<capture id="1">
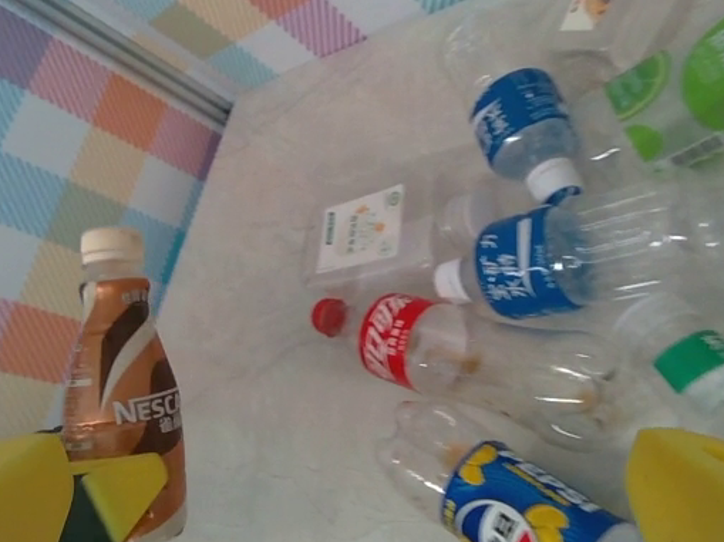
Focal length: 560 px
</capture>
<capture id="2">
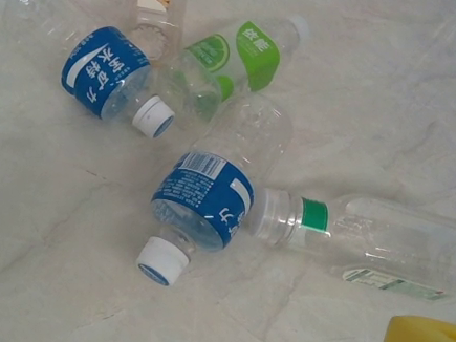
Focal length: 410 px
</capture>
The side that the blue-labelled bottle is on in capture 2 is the left.
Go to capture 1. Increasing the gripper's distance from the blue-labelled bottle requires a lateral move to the left.
